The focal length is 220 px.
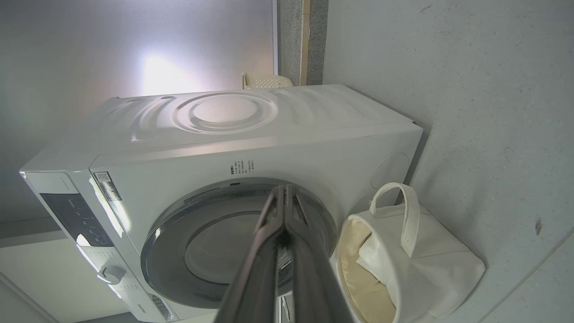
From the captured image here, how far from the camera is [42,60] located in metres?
0.864

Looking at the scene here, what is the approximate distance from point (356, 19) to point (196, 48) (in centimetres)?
71.5

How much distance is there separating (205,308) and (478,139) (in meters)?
0.756

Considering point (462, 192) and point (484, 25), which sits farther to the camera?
point (462, 192)

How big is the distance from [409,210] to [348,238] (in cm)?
24.5

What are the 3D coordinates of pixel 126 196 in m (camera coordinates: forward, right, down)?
(0.374, -0.275, 0.065)

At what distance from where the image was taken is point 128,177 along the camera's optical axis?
0.358 metres

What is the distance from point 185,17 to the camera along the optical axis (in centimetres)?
93.8

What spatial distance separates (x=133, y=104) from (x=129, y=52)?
568mm

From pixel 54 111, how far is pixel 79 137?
0.868 meters

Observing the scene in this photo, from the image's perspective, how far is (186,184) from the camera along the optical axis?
39.3 centimetres

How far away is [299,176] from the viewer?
1.468 feet

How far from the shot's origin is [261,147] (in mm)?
397

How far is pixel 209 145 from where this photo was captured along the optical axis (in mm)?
400

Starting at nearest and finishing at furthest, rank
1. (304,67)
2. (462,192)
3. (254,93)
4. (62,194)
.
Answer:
1. (62,194)
2. (462,192)
3. (254,93)
4. (304,67)

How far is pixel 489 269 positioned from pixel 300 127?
1.487ft

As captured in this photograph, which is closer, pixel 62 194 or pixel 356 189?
pixel 62 194

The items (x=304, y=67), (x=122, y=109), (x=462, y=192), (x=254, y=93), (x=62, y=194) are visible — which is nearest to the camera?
(x=62, y=194)

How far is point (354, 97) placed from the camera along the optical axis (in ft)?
2.125

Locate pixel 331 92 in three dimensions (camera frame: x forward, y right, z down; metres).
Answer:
(0.686, 0.142, -0.208)

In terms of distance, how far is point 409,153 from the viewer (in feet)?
1.622

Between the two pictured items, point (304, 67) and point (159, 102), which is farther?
point (304, 67)

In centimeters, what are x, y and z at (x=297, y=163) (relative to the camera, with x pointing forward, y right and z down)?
(43.1, 2.3, 0.8)
